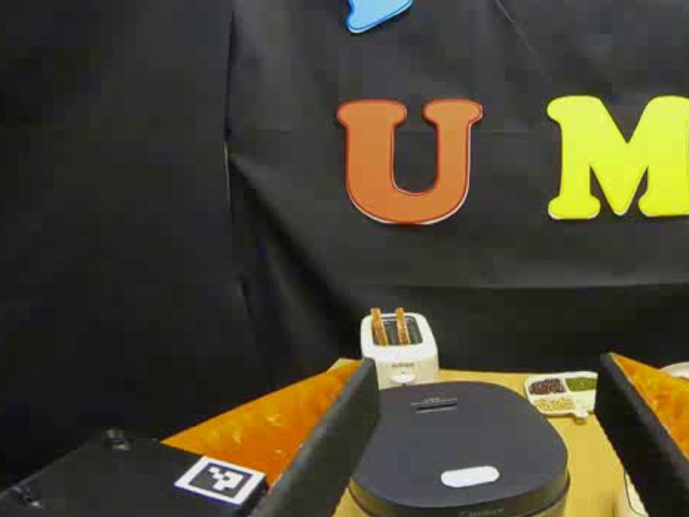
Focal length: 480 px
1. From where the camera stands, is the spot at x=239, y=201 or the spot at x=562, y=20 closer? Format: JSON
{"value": "spot at x=562, y=20"}
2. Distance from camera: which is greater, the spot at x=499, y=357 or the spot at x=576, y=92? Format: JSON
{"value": "spot at x=499, y=357"}
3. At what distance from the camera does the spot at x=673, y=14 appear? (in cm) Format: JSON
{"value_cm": 67.6}
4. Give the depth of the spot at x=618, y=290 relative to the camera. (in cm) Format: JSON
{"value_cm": 85.9}
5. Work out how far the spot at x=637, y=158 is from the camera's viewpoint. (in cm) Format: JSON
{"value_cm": 79.3}
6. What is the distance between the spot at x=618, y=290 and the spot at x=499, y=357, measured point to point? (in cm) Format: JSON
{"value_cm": 30.1}
